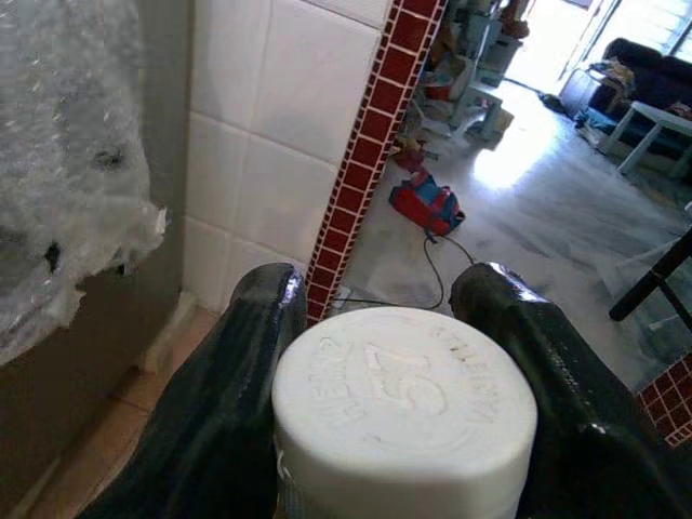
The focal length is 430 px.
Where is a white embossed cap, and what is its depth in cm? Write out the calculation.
Location: (404, 411)
Endpoints: (275, 413), (535, 413)
Apparent size = 535 - 275 = 260 px
Actual size ~ 3.7 cm
Distance from the camera = focal length * actual size / apparent size = 430 * 3.7 / 260 = 6.1 cm
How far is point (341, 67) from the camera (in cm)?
66.8
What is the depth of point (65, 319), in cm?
37.0
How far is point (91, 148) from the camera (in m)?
0.35
